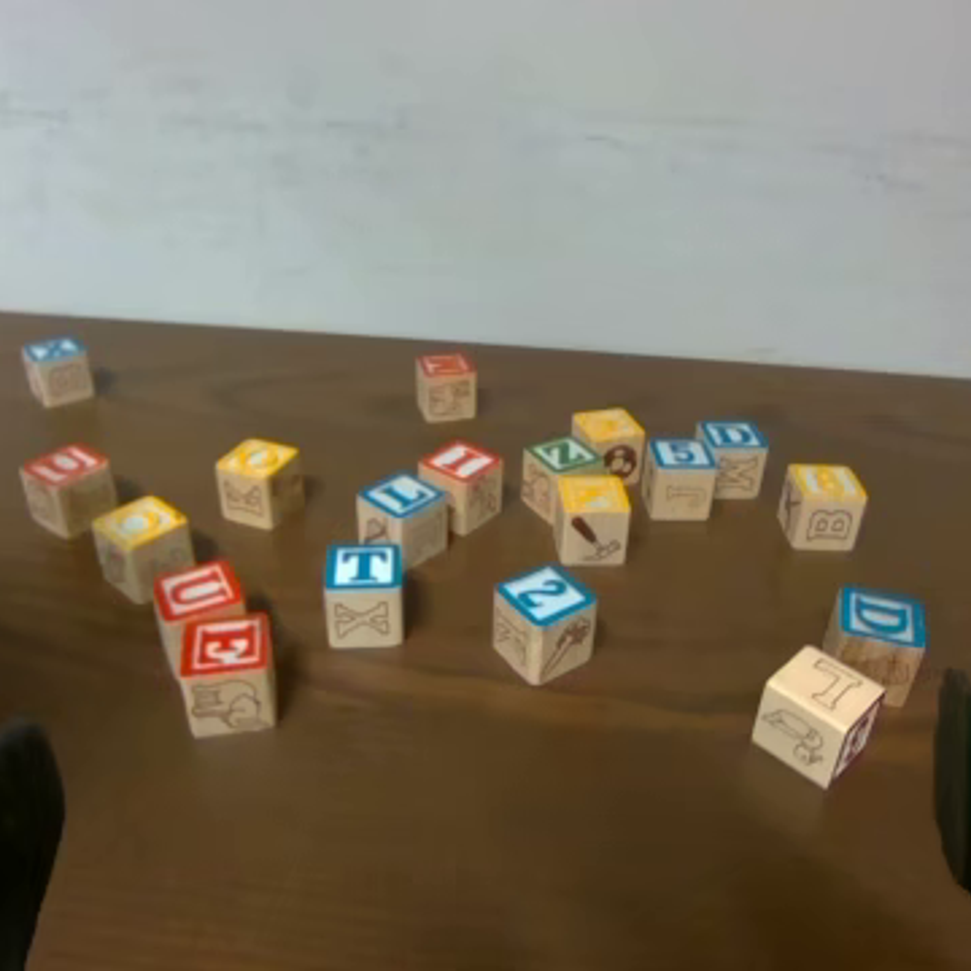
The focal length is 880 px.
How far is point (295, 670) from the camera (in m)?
0.343
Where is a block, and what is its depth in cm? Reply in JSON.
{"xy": [818, 705], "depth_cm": 29.5}
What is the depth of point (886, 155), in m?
0.532
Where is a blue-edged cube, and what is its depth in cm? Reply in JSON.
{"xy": [872, 643], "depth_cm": 32.3}
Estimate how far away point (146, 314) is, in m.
0.644
